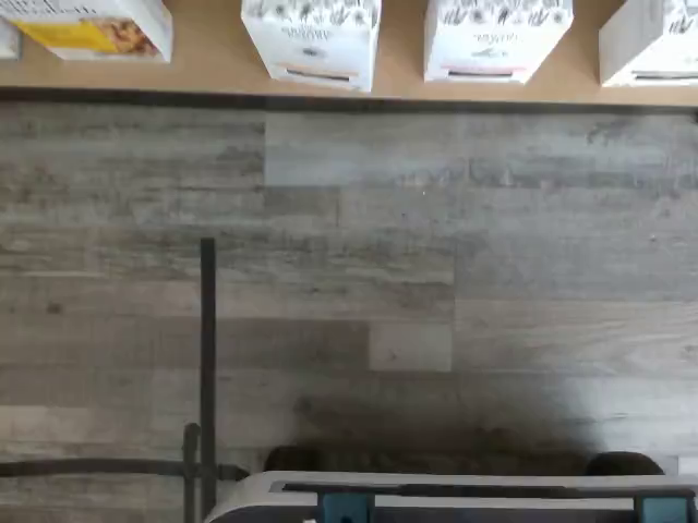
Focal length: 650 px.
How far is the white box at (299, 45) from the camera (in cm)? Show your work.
Actual span: about 12.3 cm
Edge pixels: (256, 45), (376, 45)
Apparent span = 376 - 256 = 120 px
Depth = focal length * actual span / apparent span = 650 * 12.3 / 120 = 66.6 cm
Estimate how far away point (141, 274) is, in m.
0.847
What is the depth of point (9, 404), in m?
0.848
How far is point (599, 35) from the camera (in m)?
0.763
